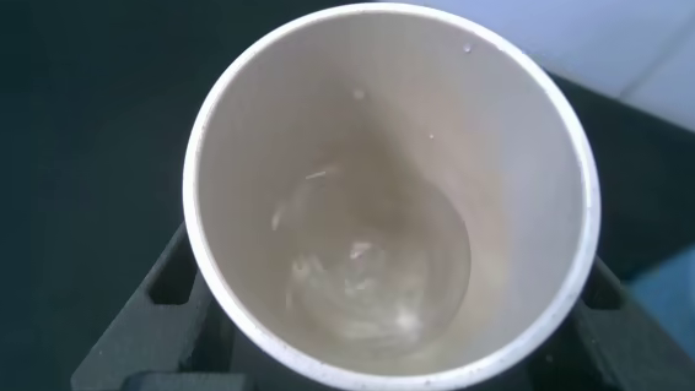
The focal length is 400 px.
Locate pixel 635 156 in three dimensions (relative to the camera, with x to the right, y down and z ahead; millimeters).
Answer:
(237, -32, 329)

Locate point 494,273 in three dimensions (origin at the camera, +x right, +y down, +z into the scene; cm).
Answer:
(3.9, 2.1, 10.6)

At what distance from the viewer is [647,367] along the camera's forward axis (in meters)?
0.068

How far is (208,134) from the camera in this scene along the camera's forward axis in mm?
80

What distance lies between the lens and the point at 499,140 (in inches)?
3.97

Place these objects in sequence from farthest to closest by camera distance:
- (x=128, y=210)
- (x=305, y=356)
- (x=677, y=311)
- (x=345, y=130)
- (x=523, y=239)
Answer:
(x=128, y=210), (x=677, y=311), (x=345, y=130), (x=523, y=239), (x=305, y=356)

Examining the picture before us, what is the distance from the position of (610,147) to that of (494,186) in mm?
289

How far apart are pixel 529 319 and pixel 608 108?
0.358 metres

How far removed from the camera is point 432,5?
0.376 m

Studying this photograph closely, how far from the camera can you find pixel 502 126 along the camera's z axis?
0.098m

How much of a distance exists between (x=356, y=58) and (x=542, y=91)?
44mm

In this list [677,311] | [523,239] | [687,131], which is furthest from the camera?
[687,131]

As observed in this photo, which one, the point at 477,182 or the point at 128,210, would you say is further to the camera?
the point at 128,210

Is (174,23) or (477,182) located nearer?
(477,182)

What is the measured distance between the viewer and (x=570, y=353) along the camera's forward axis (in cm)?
7.7

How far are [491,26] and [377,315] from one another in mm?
326

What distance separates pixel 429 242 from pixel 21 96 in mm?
378

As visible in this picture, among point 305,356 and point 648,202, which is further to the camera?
point 648,202

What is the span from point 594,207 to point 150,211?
0.283 meters

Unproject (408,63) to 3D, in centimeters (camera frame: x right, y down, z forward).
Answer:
(1.5, -3.3, 10.1)

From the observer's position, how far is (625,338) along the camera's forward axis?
72mm

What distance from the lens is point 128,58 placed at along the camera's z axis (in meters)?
0.351

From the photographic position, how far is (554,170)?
86 mm
